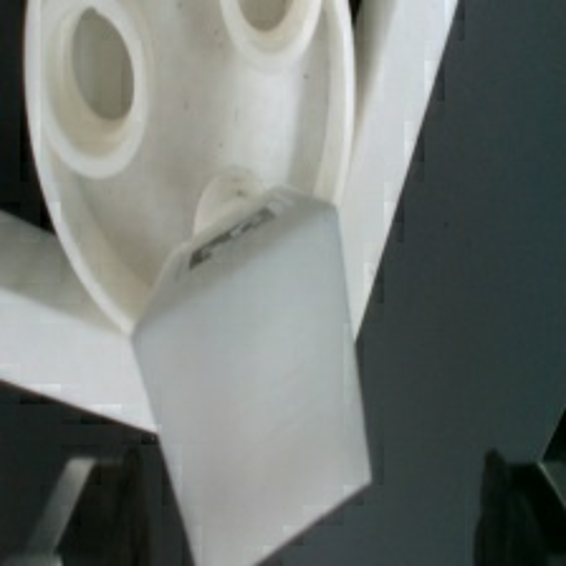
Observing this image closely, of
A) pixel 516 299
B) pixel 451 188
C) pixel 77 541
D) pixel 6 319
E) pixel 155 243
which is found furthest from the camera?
pixel 516 299

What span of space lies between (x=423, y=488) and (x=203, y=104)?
17.3cm

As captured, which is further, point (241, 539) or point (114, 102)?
point (114, 102)

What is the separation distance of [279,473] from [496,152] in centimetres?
15.6

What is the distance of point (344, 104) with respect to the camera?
137 mm

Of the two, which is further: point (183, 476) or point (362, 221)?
point (362, 221)

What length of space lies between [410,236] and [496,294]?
0.06 meters

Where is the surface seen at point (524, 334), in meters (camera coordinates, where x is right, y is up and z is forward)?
(0.128, -0.017, 0.216)

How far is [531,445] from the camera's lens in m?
0.24

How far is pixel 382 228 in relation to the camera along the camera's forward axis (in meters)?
0.15

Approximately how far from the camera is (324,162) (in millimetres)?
155

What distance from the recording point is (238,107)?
149 millimetres

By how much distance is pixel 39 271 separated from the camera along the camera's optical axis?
0.464 ft

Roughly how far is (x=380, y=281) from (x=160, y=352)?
0.14 m

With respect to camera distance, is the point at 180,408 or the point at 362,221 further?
the point at 362,221

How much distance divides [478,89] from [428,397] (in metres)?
0.09

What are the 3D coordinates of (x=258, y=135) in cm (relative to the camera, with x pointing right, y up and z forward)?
(-1.1, 3.1, 15.3)

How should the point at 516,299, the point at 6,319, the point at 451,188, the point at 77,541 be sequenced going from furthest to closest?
the point at 516,299 > the point at 451,188 > the point at 6,319 > the point at 77,541

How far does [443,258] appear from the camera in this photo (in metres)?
0.19

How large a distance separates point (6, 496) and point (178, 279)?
0.16m

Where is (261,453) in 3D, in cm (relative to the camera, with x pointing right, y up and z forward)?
(-0.5, -1.8, 7.3)

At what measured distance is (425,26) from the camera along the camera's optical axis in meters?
0.13

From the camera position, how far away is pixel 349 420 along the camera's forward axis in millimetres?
75
